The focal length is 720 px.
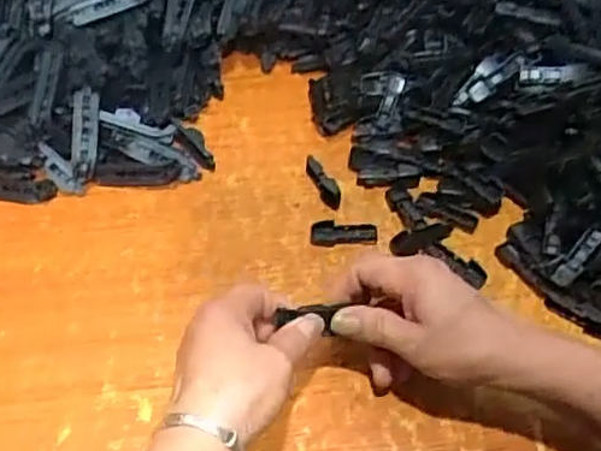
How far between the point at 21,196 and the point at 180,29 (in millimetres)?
195

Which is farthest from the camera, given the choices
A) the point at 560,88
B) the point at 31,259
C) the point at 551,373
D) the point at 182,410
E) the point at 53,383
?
the point at 560,88

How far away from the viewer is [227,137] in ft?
2.049

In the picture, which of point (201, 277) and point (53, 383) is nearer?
point (53, 383)

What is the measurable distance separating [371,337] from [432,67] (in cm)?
28.4

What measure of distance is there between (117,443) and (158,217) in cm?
18.4

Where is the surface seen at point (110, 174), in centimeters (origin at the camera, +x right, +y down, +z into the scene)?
(-15.2, -4.0, 57.4)

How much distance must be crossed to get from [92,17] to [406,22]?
0.266m

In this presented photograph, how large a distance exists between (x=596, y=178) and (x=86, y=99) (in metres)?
0.402

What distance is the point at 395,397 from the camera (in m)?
0.491

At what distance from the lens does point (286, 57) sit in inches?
26.53

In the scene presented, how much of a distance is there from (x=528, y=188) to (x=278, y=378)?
28.8 cm

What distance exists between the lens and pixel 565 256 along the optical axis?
0.546 metres

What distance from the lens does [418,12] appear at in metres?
0.638

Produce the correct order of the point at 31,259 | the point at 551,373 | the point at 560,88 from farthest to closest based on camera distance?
the point at 560,88 > the point at 31,259 > the point at 551,373

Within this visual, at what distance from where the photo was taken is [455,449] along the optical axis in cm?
47.2

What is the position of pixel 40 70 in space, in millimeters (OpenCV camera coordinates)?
(-206, -123, 573)

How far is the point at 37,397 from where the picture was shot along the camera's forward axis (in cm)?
47.0

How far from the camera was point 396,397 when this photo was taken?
0.491 metres

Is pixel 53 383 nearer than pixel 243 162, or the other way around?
pixel 53 383

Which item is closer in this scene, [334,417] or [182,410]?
[182,410]

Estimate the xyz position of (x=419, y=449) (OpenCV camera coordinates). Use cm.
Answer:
(7.8, 14.7, 47.2)

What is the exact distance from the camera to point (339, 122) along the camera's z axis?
632 mm
